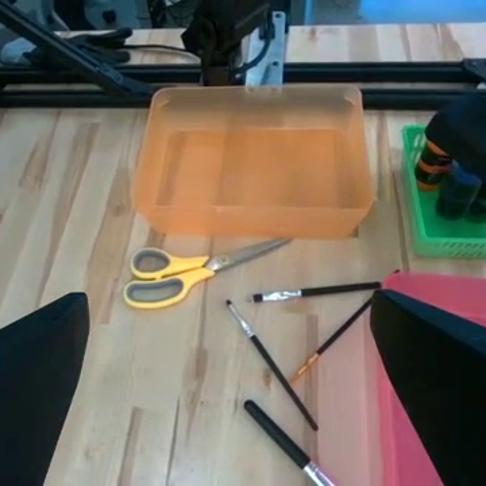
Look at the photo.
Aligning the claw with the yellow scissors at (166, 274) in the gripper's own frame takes 0.05 m left and 0.15 m down.
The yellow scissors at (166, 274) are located 0.39 m from the end effector's fingertips.
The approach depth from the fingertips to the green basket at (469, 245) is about 0.30 m.
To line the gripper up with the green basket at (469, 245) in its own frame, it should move 0.25 m right and 0.10 m down.
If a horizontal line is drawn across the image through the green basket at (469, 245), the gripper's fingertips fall below it.
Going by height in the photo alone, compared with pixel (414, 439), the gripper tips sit higher.
